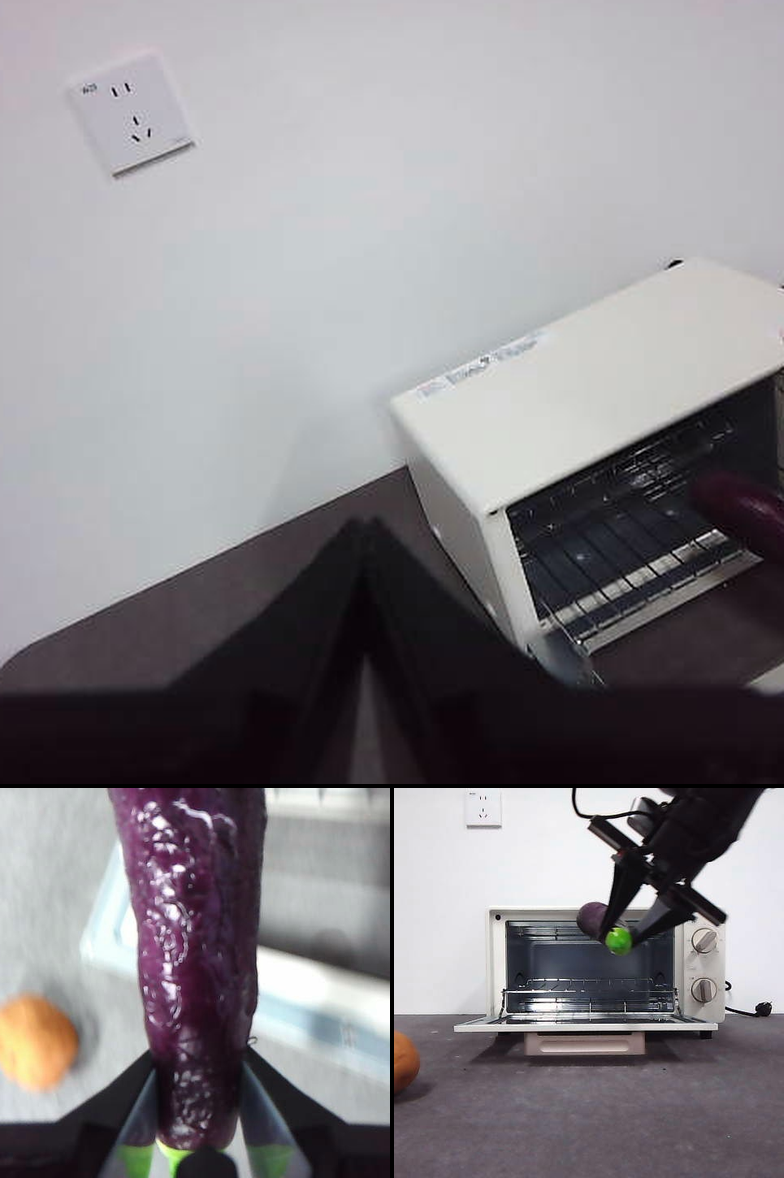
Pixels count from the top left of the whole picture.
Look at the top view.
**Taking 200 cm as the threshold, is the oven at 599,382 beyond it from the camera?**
No.

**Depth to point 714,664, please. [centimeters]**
64

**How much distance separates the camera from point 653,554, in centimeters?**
70

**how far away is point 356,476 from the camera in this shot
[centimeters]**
97

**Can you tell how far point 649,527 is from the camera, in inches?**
29

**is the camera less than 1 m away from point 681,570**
Yes.

